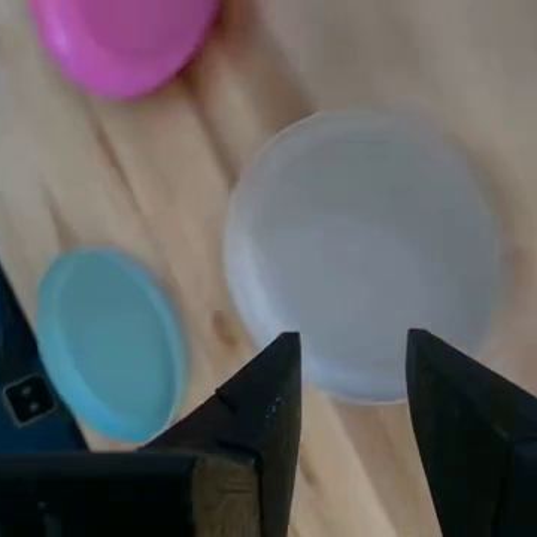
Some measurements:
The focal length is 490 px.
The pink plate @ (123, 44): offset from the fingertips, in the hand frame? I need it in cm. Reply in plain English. 15.3 cm left, 8.8 cm up and 30.7 cm forward in the hand's frame.
